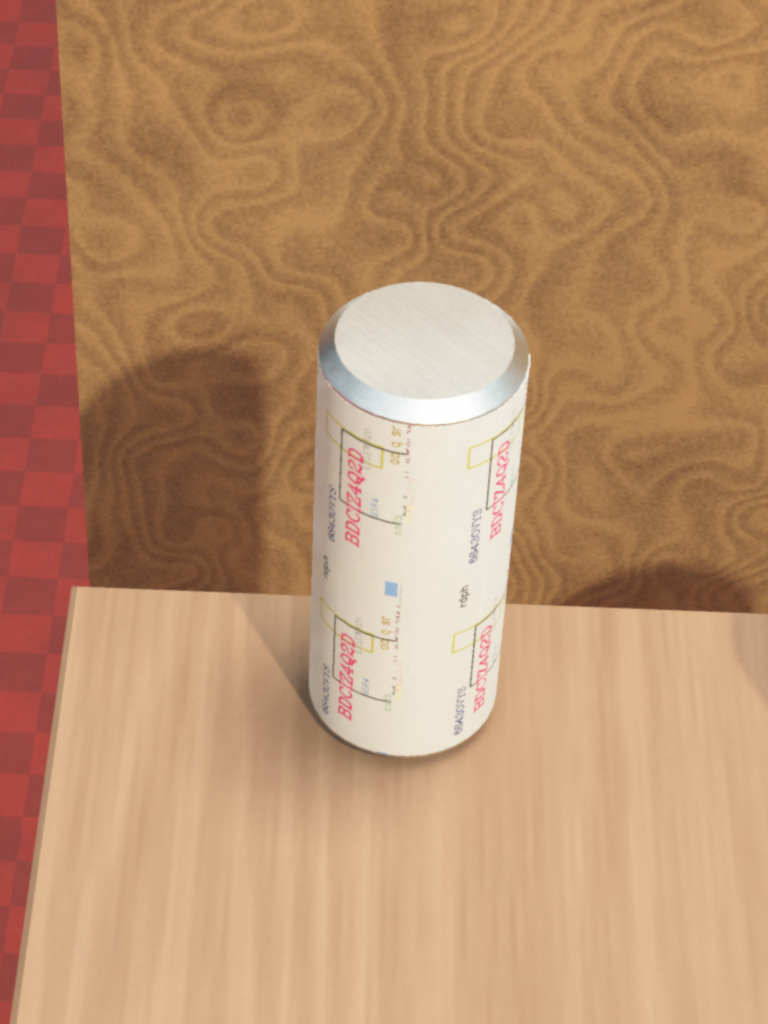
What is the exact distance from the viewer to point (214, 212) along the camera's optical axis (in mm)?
824

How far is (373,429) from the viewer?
2.137 feet

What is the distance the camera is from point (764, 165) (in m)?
0.81

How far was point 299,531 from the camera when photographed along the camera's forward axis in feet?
3.02

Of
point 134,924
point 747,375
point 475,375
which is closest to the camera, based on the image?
point 475,375

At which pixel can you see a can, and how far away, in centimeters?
(413, 514), 66.8 centimeters

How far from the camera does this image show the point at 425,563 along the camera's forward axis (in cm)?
68.0

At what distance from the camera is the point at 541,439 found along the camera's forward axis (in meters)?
0.89

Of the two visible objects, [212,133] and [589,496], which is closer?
[212,133]

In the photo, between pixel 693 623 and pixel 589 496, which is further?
pixel 589 496

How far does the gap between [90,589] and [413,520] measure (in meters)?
0.15

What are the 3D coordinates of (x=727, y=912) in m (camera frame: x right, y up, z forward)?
(0.091, -0.107, 0.706)

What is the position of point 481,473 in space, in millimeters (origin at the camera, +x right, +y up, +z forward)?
(24, 10, 664)

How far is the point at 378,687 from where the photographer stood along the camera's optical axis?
715 mm

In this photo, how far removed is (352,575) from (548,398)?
20.2cm

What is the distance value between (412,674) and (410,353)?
0.321ft

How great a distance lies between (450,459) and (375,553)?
0.04 meters

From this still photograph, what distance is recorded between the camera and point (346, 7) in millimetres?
770
